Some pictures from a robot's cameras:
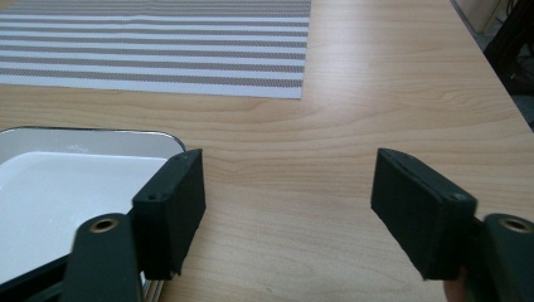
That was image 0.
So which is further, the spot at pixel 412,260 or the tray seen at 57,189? the tray seen at 57,189
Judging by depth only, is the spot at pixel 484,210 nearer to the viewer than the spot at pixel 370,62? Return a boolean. true
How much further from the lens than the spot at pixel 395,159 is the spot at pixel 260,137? about 0.118 m
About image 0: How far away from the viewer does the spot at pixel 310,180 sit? about 0.180 m
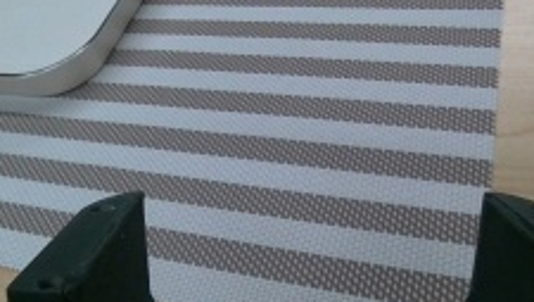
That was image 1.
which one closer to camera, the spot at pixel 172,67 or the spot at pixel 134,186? the spot at pixel 134,186
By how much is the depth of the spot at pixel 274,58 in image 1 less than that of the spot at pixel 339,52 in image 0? 0.051 m
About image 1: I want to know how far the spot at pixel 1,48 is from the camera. about 0.271 m
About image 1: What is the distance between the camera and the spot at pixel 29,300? about 0.066 m
